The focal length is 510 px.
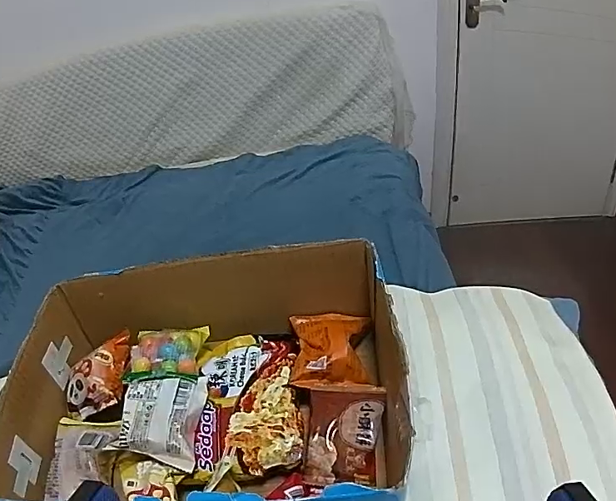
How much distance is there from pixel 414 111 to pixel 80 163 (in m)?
1.151

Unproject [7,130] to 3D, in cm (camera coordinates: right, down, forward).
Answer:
(-102.8, -45.3, 152.4)

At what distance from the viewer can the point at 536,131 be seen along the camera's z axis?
179.1 centimetres

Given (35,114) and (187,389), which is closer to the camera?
(187,389)

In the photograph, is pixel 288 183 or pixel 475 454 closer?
pixel 475 454

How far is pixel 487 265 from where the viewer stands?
1809 mm

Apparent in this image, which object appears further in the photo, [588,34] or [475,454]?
[588,34]

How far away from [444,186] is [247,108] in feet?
2.639

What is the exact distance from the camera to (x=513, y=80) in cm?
166.8

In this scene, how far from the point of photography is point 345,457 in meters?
0.371

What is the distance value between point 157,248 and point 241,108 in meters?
0.569

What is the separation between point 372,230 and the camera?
1.203 meters

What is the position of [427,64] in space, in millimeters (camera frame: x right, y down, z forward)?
(390, -640, 1630)

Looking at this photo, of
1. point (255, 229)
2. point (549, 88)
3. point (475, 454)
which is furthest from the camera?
point (549, 88)

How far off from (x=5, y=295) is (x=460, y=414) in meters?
1.243

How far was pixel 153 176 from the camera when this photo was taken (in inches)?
62.19

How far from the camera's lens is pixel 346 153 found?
153.8 centimetres

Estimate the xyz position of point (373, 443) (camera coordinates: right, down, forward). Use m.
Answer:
(0.050, 0.148, 0.376)

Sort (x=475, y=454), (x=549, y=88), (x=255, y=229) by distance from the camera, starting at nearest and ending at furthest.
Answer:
(x=475, y=454)
(x=255, y=229)
(x=549, y=88)

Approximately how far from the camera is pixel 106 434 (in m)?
0.396

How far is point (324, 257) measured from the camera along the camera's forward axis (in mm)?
469

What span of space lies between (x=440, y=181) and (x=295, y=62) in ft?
2.403

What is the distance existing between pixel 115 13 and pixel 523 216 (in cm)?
172.0
